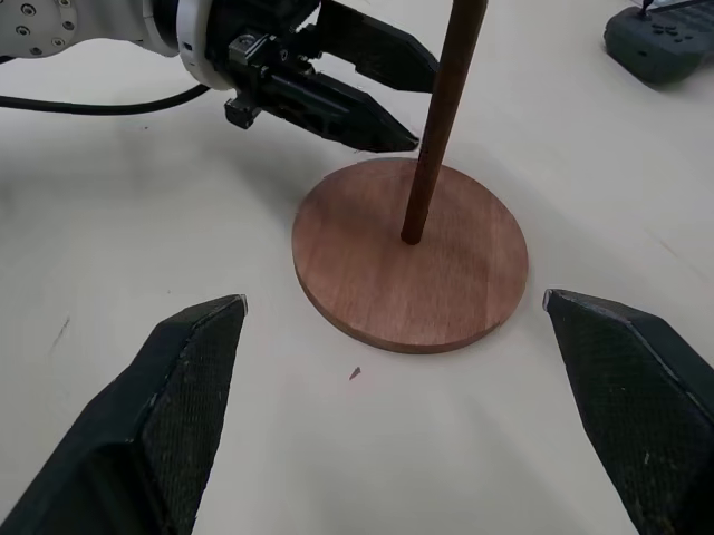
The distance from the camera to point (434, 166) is 214 millimeters.
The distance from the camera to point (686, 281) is 272 millimeters.
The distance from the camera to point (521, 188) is 308 millimeters.
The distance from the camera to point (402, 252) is 256 millimeters.
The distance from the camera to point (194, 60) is 210 millimeters.
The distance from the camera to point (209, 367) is 79 millimeters.
